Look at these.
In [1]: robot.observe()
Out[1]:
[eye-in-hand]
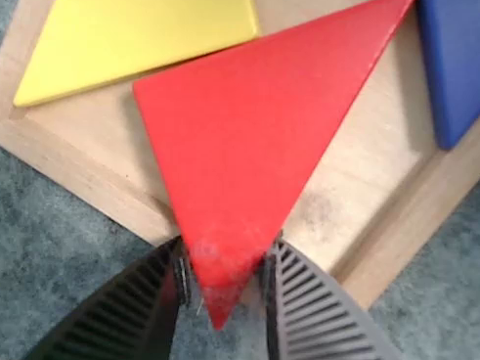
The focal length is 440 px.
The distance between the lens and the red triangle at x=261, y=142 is 0.116 metres.
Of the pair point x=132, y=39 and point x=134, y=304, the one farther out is point x=132, y=39.
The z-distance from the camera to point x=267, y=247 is 0.121 metres.
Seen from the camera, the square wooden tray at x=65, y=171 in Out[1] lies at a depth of 0.130 metres.
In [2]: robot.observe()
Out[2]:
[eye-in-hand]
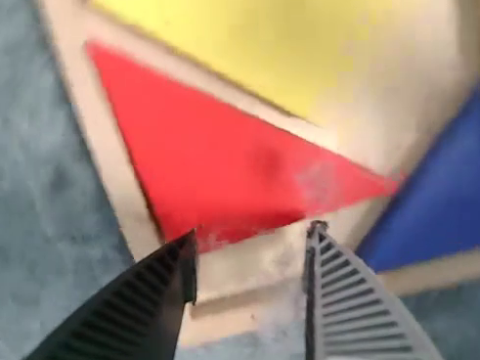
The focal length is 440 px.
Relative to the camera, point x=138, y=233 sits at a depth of 0.142 metres.
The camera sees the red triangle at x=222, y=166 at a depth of 0.135 metres.
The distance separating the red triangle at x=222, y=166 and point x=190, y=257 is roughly 0.031 metres.
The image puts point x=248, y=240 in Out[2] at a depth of 0.144 metres.
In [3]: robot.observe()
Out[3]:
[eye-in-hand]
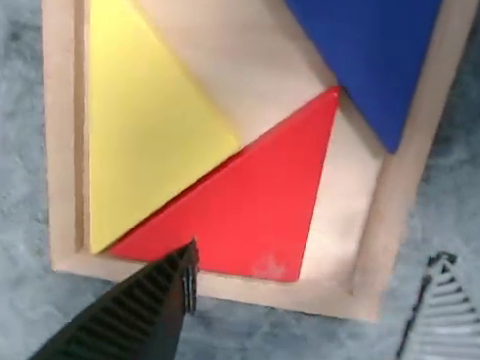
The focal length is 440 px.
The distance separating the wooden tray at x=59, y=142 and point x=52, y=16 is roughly 0.040 metres.
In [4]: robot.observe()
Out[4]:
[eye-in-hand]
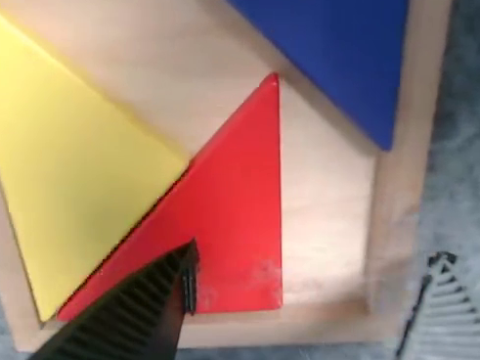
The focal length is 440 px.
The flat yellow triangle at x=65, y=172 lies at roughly 0.116 metres from the camera.
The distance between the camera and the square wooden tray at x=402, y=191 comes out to 0.126 metres.
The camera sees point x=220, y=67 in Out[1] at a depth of 0.113 metres.
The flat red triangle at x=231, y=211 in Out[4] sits 0.126 metres from the camera.
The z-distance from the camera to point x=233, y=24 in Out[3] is 0.134 metres.
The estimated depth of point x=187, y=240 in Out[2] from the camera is 0.124 metres.
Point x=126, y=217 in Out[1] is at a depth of 0.131 metres.
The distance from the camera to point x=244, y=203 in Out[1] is 0.120 metres.
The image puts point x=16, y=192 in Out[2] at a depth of 0.140 metres.
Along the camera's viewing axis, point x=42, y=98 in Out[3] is 0.148 metres out.
